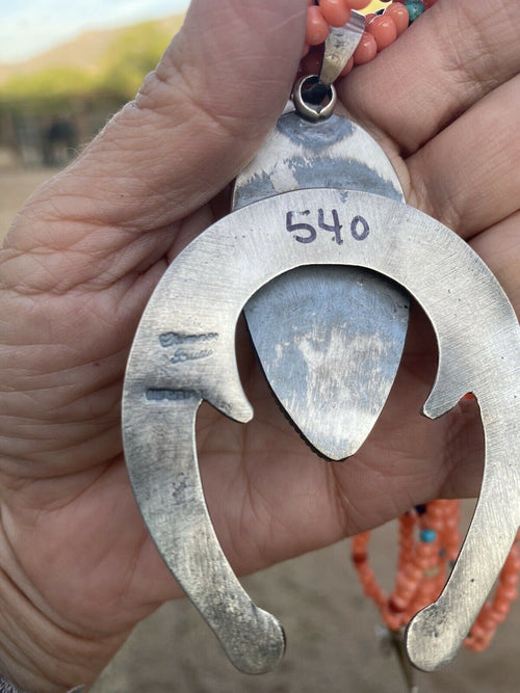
Q1. how far between the pendant loop near <329, 69> and the point at <125, 263>
Answer in centimetres. Digits only.
A1. 5.2

Q2. Distance of the pendant loop near <329, 69> from the lens? Answer in centimetres. Digits only.
A2. 18.2

Q3. Depth estimate for the point at <223, 380>, please. Answer in centimetres. Digits only.
A3. 16.7

